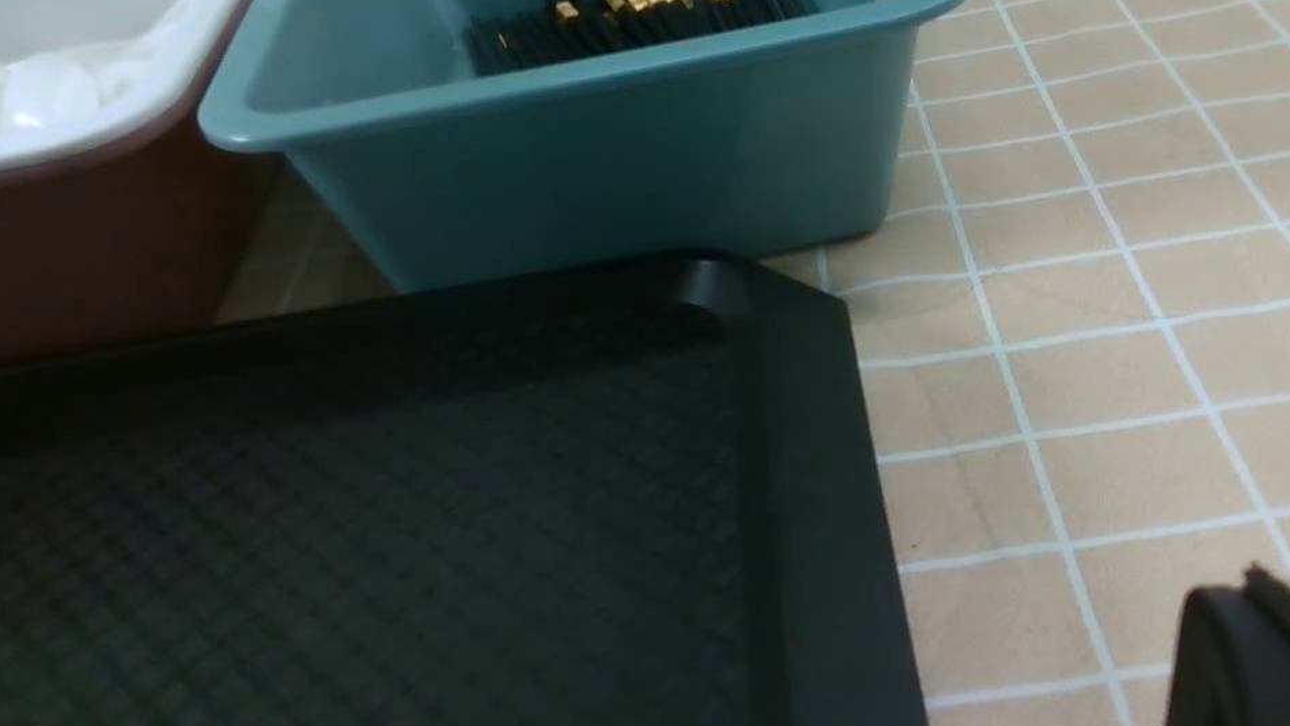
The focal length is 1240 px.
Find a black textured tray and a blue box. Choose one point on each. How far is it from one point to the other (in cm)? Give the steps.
Black textured tray: at (425, 557), depth ≈ 33.4 cm
Blue box: at (712, 140), depth ≈ 38.7 cm
Difference across the image ≈ 14.1 cm
Depth difference = 38.7 − 33.4 = 5.3 cm
Distance = √(difference across the image² + depth difference²) = √(14.1² + 5.3²) = 15.1 cm
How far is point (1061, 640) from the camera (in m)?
0.294
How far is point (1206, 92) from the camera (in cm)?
49.6
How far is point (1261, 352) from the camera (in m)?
0.366
